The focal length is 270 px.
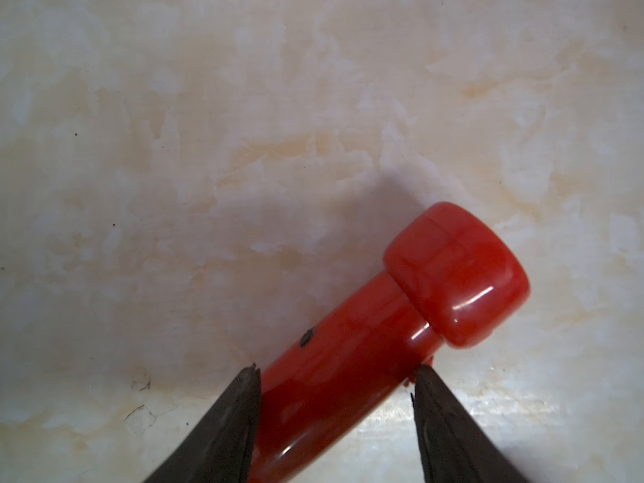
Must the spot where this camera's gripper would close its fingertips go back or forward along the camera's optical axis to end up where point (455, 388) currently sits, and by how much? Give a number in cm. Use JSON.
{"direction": "forward", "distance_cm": 2.5}

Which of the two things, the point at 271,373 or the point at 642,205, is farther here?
the point at 642,205

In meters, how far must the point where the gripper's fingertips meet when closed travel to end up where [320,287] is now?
0.041

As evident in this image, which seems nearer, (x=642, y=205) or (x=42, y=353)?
(x=642, y=205)

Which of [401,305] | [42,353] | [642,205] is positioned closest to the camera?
[401,305]

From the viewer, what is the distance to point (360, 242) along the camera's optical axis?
0.413 feet

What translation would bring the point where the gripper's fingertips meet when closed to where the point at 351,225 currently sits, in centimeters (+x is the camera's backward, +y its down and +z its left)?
(-3.0, -5.5, -1.0)

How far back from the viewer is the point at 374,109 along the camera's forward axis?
0.126m

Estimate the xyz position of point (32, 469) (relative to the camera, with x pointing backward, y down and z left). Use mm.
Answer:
(-137, 101, 137)

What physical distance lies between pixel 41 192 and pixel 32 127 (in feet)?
0.103

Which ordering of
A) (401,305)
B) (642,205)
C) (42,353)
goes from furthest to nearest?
(42,353) > (642,205) > (401,305)

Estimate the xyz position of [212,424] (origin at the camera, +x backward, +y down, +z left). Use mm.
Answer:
(-71, 43, 27)

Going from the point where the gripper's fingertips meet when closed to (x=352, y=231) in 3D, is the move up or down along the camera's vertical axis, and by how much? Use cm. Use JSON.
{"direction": "up", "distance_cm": 5.2}

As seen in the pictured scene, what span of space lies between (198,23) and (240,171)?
0.240ft

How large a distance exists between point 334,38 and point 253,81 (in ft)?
0.144

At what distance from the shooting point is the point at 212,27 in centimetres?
13.3

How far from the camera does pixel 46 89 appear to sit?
13.9 centimetres

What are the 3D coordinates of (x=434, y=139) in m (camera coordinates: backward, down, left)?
(-0.124, -0.045, -0.053)

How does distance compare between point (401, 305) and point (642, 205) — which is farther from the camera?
point (642, 205)

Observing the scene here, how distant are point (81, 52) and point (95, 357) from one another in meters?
0.142

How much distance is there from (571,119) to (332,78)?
0.113 meters

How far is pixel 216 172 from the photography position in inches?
5.19

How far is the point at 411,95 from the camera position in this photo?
0.410 ft

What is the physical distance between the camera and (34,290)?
0.454 ft

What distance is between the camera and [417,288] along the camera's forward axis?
8.4cm

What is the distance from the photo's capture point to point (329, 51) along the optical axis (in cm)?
12.8
